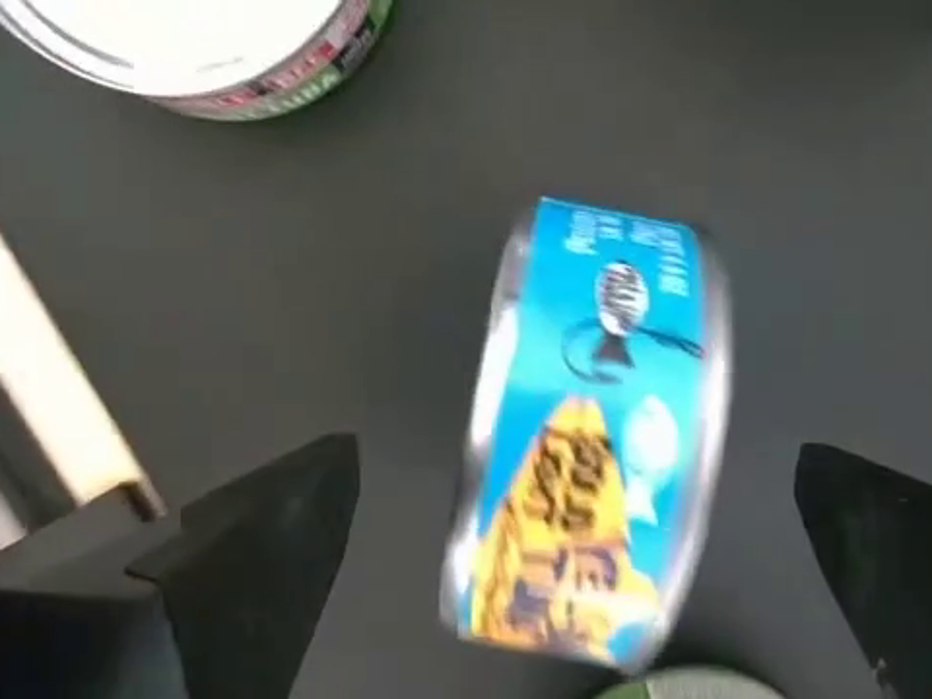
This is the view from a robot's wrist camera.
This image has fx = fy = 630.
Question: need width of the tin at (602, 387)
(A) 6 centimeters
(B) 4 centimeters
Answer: B

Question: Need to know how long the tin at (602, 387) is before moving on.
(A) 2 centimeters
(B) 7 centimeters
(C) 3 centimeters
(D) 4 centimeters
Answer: B

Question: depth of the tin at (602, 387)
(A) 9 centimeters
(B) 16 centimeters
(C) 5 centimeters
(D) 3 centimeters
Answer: A

